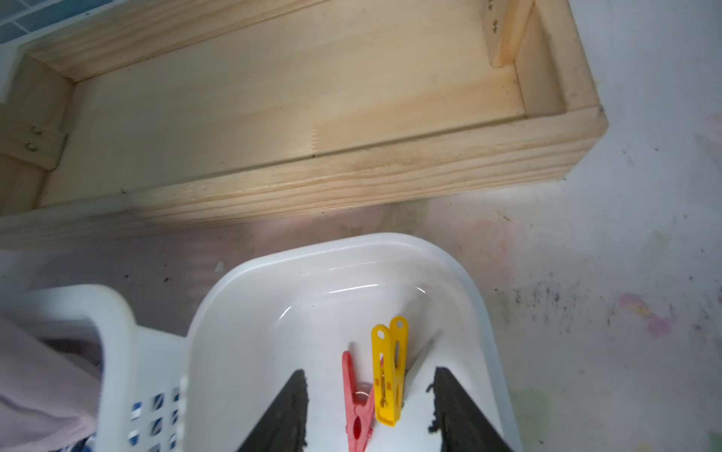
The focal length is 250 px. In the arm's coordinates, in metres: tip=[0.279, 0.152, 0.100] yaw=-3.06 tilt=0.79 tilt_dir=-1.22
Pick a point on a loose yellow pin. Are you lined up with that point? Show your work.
Loose yellow pin: pixel (386, 375)
Spot straight below the gripper: (390, 358)
Offset right in the image ≈ -0.004 m
Offset up in the image ≈ -0.009 m
Image right, in the arm's axes = (cos(yaw), sin(yaw)) = (cos(-3.06), sin(-3.06)) = (-0.997, -0.082)
Image up, in the arm's axes = (-sin(yaw), cos(yaw)) = (0.082, -0.997)
Move = offset right · image right + offset up · image up = -0.004 · (-0.997, -0.082) + (-0.009) · (0.082, -0.997) = (0.003, 0.009) m
New position = tip + move = (0.279, 0.152) + (0.003, 0.009) = (0.282, 0.161) m
Length of the move = √(0.003² + 0.009²) = 0.009 m
Lined up (within 0.02 m)? 0.009 < 0.02, so yes
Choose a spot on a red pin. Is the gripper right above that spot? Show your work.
Red pin: pixel (357, 408)
Spot straight below the gripper: (390, 358)
Offset right in the image ≈ -0.025 m
Offset up in the image ≈ -0.029 m
Image right, in the arm's axes = (cos(yaw), sin(yaw)) = (cos(-3.06), sin(-3.06)) = (-0.997, -0.082)
Image up, in the arm's axes = (-sin(yaw), cos(yaw)) = (0.082, -0.997)
Move = offset right · image right + offset up · image up = -0.025 · (-0.997, -0.082) + (-0.029) · (0.082, -0.997) = (0.023, 0.031) m
New position = tip + move = (0.279, 0.152) + (0.023, 0.031) = (0.302, 0.183) m
Length of the move = √(0.023² + 0.031²) = 0.039 m
Lined up (within 0.02 m)? 0.039 ≥ 0.02, so no
